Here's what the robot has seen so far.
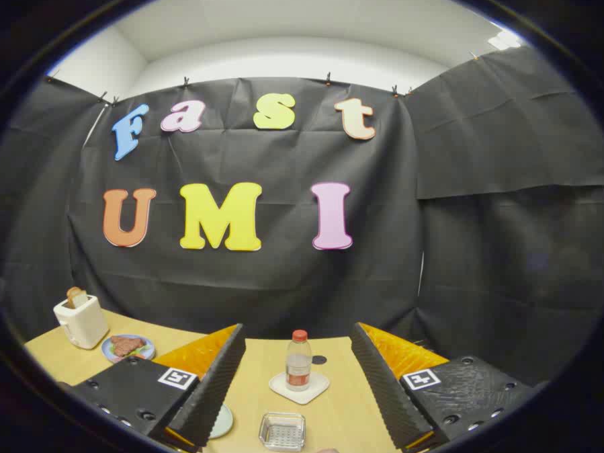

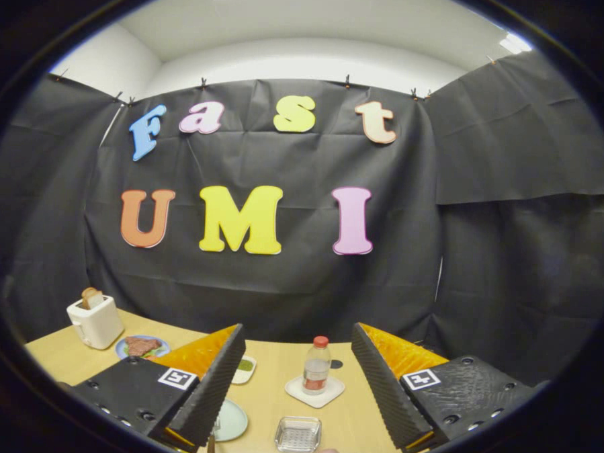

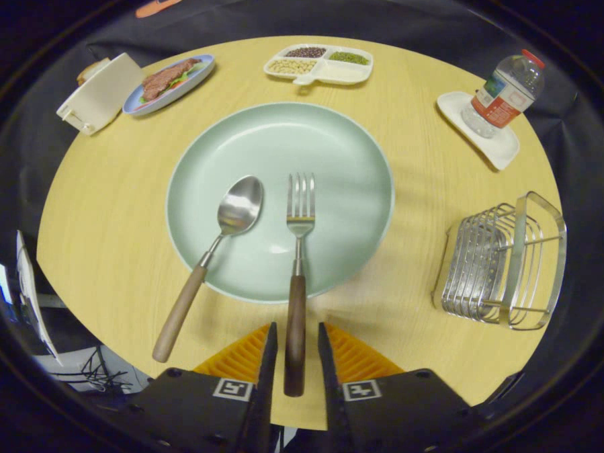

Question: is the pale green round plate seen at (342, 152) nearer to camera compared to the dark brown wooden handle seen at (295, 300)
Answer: no

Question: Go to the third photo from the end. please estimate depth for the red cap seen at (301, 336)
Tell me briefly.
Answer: I'd estimate 15.3 inches.

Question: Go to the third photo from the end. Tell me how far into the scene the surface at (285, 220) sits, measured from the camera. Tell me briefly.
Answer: Depth: 35.1 inches.

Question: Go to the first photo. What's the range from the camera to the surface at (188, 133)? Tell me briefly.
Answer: The camera is 32.3 inches from the surface at (188, 133).

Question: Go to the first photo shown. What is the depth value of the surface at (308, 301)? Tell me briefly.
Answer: 34.4 inches, roughly.

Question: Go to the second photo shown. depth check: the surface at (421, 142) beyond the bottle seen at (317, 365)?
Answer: yes

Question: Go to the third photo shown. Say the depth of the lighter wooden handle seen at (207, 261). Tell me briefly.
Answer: Approximately 6.2 inches.

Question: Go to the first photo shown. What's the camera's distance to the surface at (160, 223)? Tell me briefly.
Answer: The surface at (160, 223) sits about 30.6 inches away.

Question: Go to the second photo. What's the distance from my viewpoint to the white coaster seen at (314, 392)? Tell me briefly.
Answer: Somewhere near 14.2 inches.

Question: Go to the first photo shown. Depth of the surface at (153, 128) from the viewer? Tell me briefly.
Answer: About 30.5 inches.

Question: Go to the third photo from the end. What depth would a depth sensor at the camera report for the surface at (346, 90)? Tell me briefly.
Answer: Roughly 39.4 inches from the viewpoint.

